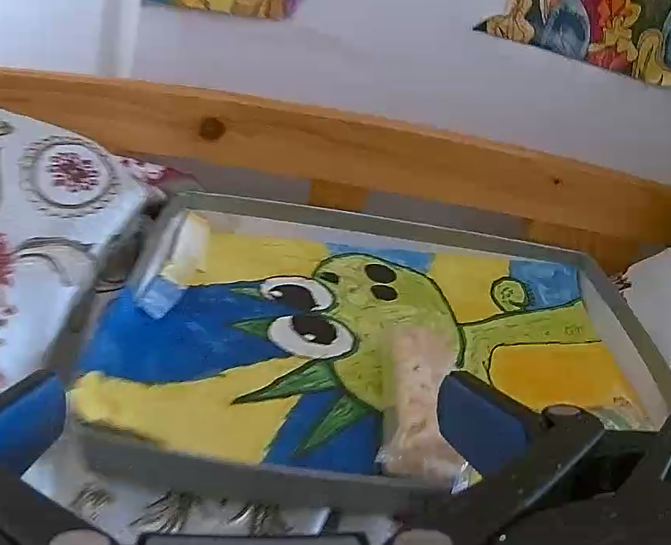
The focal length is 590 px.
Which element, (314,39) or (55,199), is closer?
(55,199)

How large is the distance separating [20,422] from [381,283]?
1.166 feet

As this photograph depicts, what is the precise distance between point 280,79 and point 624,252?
34.9 cm

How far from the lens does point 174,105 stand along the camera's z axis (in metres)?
0.426

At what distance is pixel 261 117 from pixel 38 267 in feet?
0.693

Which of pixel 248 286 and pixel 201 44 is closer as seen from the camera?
pixel 248 286

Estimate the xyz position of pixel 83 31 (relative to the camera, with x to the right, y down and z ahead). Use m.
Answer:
(-0.221, -0.216, 0.456)

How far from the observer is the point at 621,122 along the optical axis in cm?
51.9

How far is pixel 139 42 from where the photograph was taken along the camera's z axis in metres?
0.463

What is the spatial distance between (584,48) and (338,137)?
26.4 centimetres

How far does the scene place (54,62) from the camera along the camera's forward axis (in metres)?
0.464

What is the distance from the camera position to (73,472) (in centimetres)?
26.4

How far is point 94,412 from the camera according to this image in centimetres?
24.7

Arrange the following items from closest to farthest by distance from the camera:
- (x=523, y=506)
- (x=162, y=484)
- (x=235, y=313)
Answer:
(x=523, y=506) → (x=162, y=484) → (x=235, y=313)

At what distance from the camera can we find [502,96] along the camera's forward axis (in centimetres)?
50.5

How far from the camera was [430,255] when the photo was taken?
1.559ft

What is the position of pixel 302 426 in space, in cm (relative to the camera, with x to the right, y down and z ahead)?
(-1.7, 8.5, 31.4)

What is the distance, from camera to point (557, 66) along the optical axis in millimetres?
496

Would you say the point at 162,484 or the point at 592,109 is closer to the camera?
the point at 162,484

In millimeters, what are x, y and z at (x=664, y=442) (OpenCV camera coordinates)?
(55, 28, 82)

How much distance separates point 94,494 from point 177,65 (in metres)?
0.366

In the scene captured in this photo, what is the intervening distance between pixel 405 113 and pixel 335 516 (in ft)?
1.171

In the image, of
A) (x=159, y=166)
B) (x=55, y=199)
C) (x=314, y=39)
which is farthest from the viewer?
(x=314, y=39)
